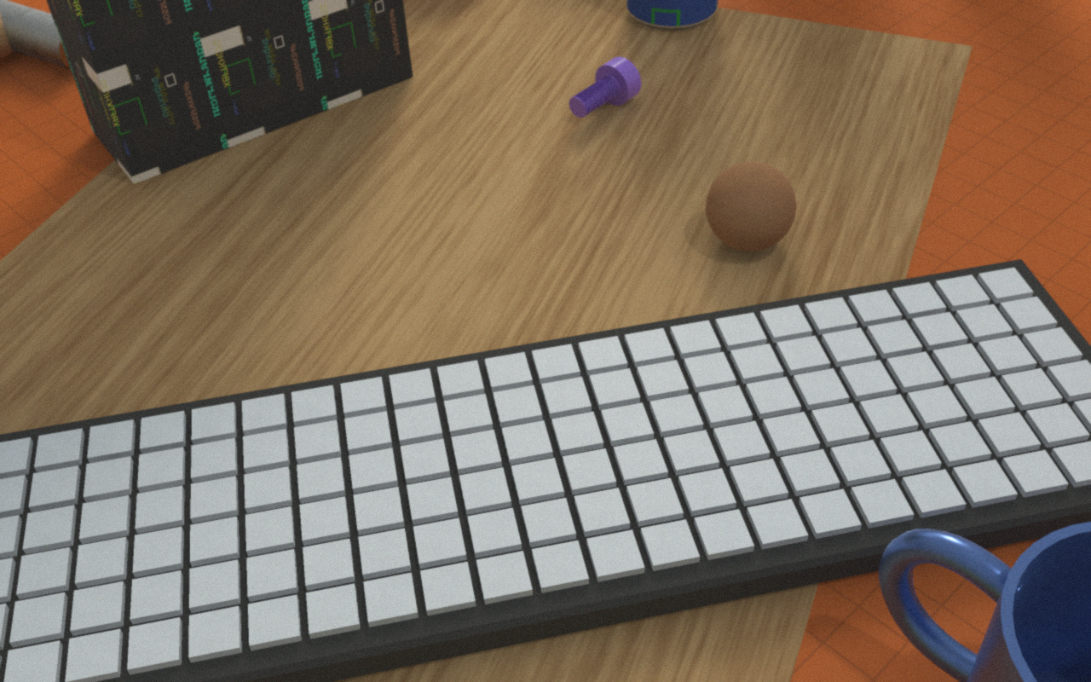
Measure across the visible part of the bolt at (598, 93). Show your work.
True size ≈ 4.2 cm
Opposite edges: (571, 111), (636, 69)
Size in the image = √((636 − 571)² + (111 − 69)²) = 77 px
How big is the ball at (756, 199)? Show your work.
True size ≈ 3.9 cm
Opposite edges: (718, 238), (782, 174)
Size in the image = √((782 − 718)² + (238 − 174)²) = 91 px
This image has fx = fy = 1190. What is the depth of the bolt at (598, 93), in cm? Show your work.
Distance = focal length × true size / size in the image = 1190 × 4.2 / 77 = 64.9 cm
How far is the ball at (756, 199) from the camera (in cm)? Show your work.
Distance = focal length × true size / size in the image = 1190 × 3.9 / 91 = 51.0 cm
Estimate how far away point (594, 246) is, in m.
0.545
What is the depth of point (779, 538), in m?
0.400
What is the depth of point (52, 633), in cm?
38.4
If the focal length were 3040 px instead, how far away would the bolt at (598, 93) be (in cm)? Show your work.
Distance = focal length × true size / size in the image = 3040 × 4.2 / 77 = 165.8 cm
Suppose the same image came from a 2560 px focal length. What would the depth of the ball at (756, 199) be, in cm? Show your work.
Distance = focal length × true size / size in the image = 2560 × 3.9 / 91 = 109.7 cm
